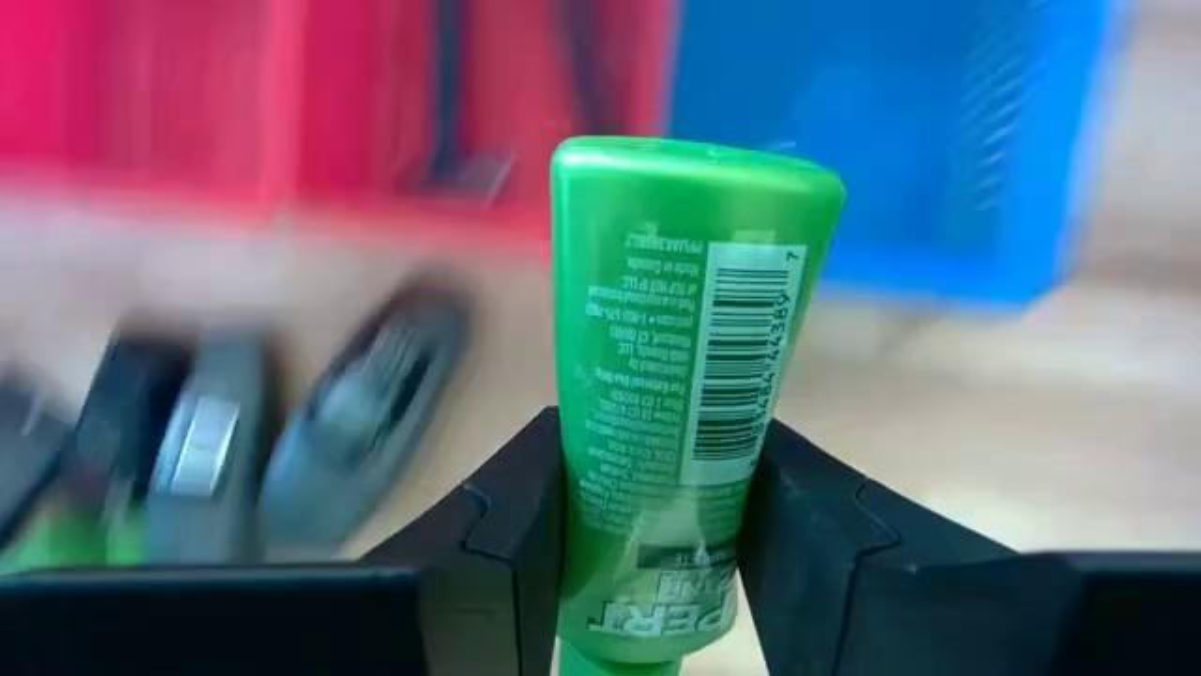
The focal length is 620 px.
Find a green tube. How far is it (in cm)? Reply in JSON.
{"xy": [695, 222], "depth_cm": 6.4}
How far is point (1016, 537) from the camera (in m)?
0.23
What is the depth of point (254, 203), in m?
0.26
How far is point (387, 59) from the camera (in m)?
0.22
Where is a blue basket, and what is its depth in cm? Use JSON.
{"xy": [927, 94], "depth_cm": 21.0}
